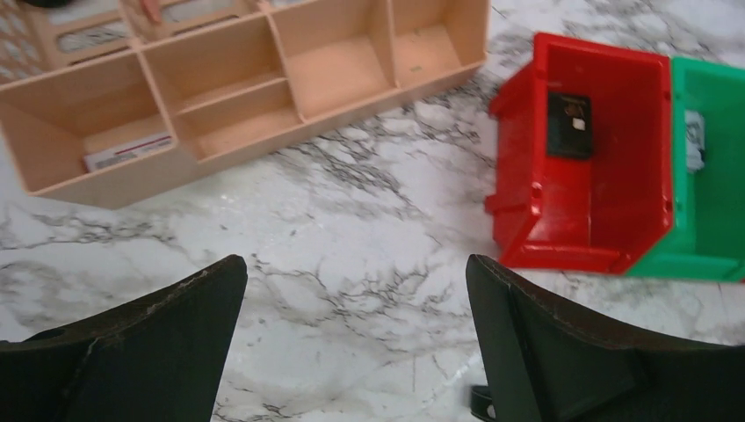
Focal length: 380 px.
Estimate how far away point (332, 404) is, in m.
0.310
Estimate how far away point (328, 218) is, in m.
0.322
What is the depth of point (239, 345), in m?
0.302
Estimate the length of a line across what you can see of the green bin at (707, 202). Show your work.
Actual size: about 18.3 cm
Edges: (685, 277), (698, 61)
Size in pixels = sqrt((698 - 685)^2 + (277 - 61)^2) = 216 px
